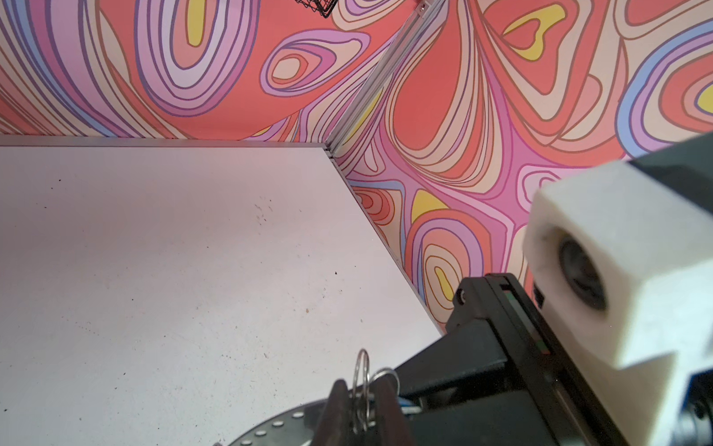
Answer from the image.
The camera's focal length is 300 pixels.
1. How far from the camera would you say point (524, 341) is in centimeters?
11.6
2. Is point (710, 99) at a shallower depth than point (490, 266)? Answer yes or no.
Yes.
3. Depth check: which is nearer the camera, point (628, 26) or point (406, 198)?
point (628, 26)
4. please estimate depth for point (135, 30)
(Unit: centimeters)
44.7
